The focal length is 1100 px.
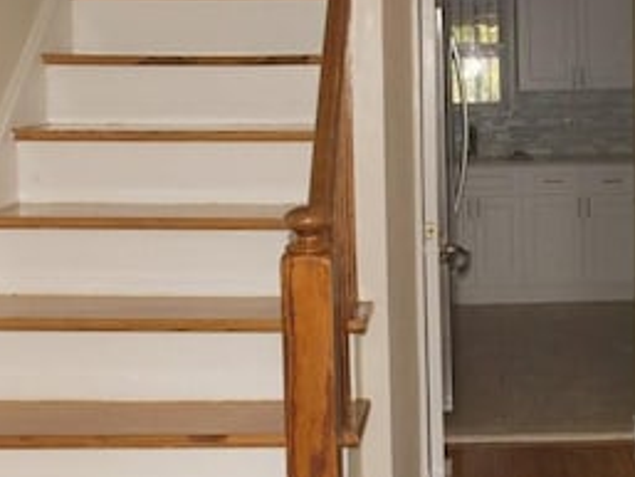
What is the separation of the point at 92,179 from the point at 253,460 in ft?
3.46

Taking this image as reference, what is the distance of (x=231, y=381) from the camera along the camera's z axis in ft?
8.53

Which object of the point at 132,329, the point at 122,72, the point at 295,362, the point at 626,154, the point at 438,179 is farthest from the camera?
the point at 626,154

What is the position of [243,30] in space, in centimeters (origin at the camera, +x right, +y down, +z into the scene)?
(-22, -63, 337)

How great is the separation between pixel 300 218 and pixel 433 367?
2.00 m

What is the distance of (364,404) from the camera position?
2.57m

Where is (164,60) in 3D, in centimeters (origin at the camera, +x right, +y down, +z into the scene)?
(-43, -51, 323)

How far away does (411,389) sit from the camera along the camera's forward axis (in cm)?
343

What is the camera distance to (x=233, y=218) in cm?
277

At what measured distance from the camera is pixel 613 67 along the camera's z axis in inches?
293

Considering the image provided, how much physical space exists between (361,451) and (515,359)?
10.6ft

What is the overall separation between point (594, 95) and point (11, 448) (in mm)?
5959

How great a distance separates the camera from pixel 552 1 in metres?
7.42

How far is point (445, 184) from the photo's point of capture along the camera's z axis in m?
4.29

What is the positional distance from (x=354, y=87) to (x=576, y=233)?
4.85 m

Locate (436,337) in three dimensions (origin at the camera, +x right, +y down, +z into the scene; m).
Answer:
(0.41, 0.34, 3.78)

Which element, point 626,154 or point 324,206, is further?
point 626,154

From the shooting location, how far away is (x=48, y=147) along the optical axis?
10.2ft

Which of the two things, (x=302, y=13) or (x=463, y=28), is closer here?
(x=302, y=13)

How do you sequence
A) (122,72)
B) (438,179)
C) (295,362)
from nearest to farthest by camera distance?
(295,362), (122,72), (438,179)

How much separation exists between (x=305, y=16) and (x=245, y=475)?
1.49 metres

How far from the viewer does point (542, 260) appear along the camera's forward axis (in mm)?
7168

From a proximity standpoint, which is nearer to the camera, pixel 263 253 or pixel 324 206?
pixel 324 206
